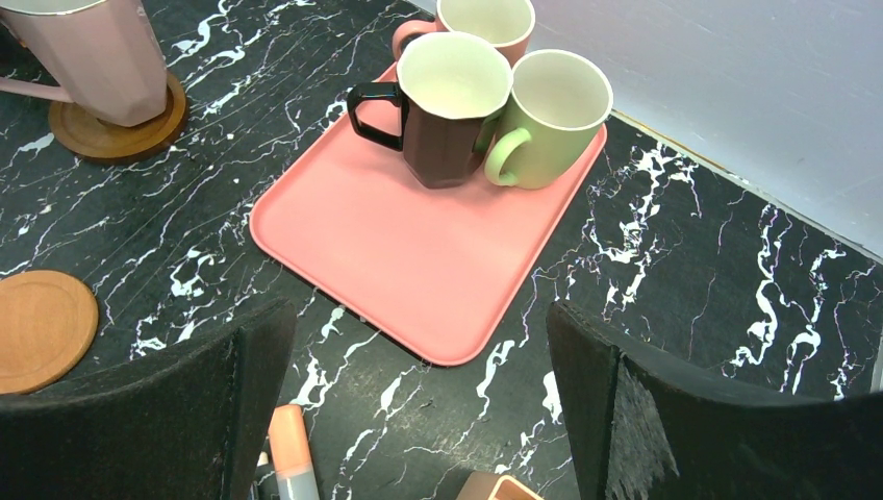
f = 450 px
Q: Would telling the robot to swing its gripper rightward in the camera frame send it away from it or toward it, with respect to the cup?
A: toward it
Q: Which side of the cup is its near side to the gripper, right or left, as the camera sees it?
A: left
